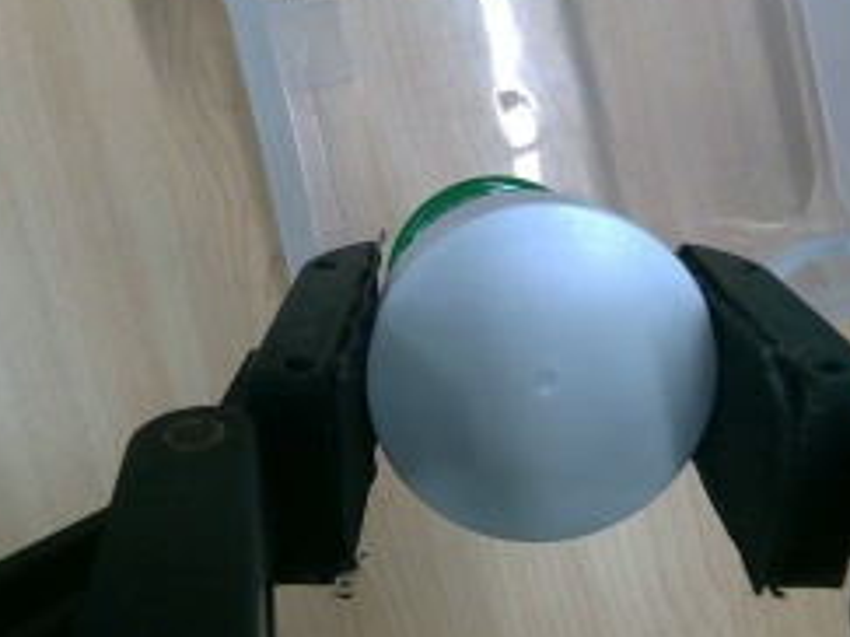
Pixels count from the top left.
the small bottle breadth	4 cm
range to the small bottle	8 cm
